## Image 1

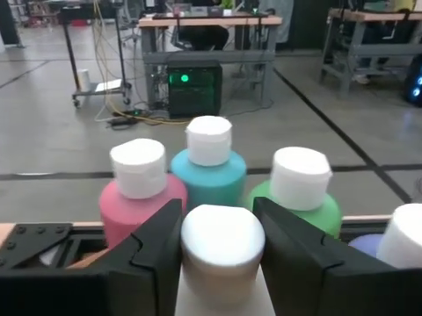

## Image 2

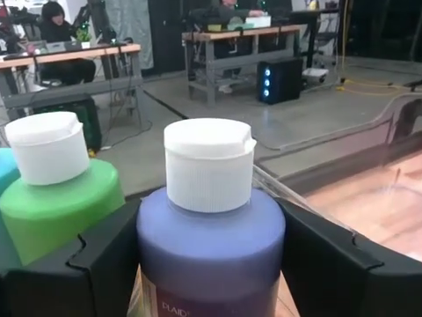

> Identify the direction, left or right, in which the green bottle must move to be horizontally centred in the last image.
right
